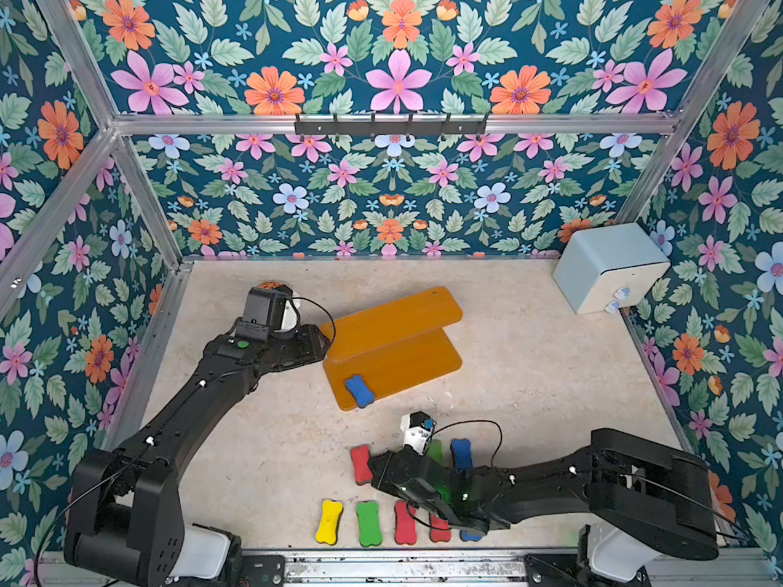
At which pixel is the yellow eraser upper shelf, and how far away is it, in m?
(331, 511), 0.812 m
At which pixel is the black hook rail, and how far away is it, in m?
(336, 127), 0.936 m
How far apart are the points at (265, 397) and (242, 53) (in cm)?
69.1
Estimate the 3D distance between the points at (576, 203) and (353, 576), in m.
0.974
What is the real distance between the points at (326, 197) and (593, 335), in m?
0.727
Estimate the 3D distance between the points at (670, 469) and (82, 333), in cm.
99.0
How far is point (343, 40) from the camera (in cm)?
83.9
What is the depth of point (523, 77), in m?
0.894
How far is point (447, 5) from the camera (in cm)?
79.3
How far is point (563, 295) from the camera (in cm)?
114.8
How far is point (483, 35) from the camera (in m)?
0.830
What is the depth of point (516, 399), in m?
0.972
